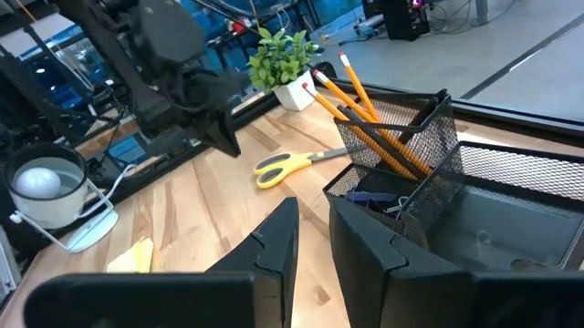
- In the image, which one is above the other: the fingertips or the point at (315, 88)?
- The point at (315, 88) appears above the fingertips in the image.
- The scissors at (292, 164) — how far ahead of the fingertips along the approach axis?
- Looks like 34.0 centimetres.
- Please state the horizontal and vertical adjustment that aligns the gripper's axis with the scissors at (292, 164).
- It's 0.8 centimetres to the left and 11.4 centimetres down in the gripper's frame.
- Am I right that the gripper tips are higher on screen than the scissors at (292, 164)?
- No.
